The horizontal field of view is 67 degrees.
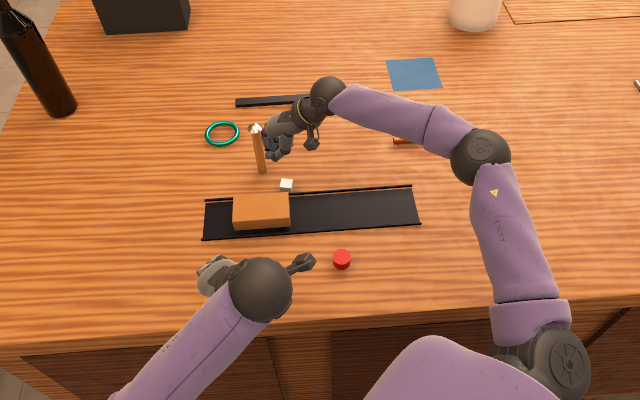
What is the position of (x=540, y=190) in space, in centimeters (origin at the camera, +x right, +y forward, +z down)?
(49.5, 108.6, -2.1)

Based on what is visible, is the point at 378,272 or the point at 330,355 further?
the point at 330,355

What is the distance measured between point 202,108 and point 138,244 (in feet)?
1.40

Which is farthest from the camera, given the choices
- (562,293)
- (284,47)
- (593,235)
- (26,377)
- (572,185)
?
(284,47)

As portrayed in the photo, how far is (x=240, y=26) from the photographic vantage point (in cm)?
150.3

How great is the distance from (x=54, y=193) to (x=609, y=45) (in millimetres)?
1541

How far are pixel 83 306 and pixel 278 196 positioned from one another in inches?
17.30

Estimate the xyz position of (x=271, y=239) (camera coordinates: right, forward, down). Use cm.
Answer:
(-10.2, 102.2, 8.3)

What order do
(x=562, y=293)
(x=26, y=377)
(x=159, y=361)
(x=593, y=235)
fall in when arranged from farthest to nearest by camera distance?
(x=26, y=377), (x=593, y=235), (x=562, y=293), (x=159, y=361)

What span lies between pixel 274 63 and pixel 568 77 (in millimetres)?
813

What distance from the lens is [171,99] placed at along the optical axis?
4.269 ft

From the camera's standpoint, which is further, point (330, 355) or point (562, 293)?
point (330, 355)

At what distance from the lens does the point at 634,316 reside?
109.8cm

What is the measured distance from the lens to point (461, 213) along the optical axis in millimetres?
1052

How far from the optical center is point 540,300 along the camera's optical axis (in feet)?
2.12

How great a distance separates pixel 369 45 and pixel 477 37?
32.4 cm

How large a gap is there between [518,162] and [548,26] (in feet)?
1.95

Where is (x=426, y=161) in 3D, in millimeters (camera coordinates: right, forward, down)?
(252, 1146, -91)

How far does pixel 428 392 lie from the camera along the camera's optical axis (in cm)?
59.6

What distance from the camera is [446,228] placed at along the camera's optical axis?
102.9 cm

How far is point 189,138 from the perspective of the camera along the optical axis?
1.21 m

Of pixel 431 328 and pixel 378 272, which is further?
pixel 431 328

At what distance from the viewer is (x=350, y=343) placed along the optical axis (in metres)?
1.10
